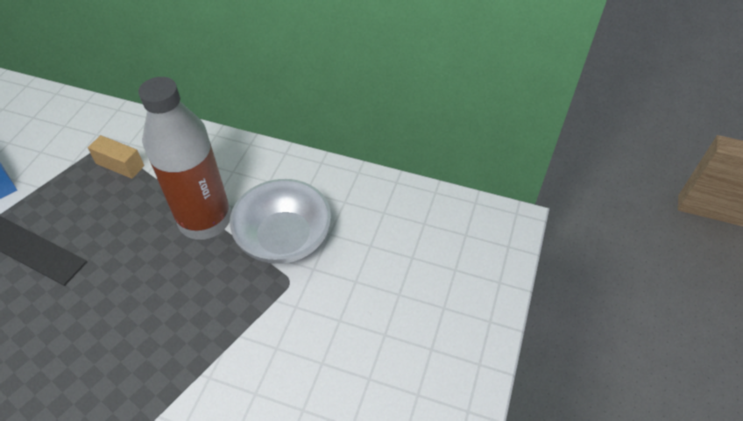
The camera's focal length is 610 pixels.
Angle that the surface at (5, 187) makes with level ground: 90 degrees
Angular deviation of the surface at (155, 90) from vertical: 90 degrees
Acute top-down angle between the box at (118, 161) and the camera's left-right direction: 25 degrees
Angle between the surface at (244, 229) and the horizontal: 43 degrees
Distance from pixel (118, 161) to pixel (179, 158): 16.3 centimetres
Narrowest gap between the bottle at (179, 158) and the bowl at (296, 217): 0.9 centimetres
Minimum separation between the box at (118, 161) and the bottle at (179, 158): 7.3 centimetres
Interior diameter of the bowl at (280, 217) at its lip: 9.1 centimetres
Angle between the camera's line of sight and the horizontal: 53 degrees
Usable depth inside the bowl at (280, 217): 2.6 centimetres
